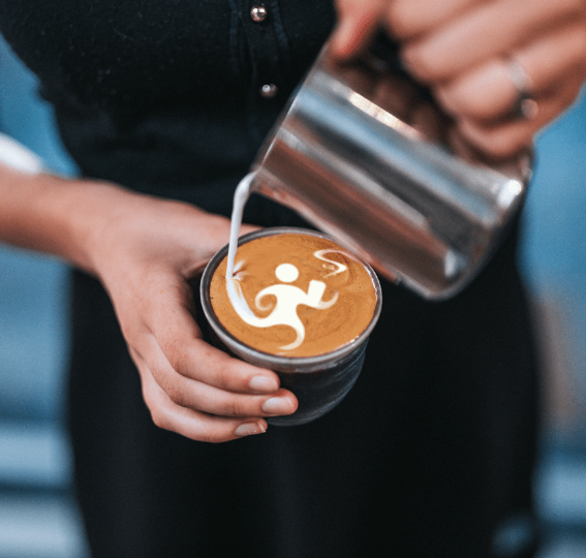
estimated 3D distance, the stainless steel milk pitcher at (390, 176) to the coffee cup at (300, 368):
9.2 cm.
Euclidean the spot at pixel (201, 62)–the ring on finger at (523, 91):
18.0 cm.
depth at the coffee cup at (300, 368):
33.9 cm.
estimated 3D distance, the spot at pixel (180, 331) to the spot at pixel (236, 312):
2.9 cm.
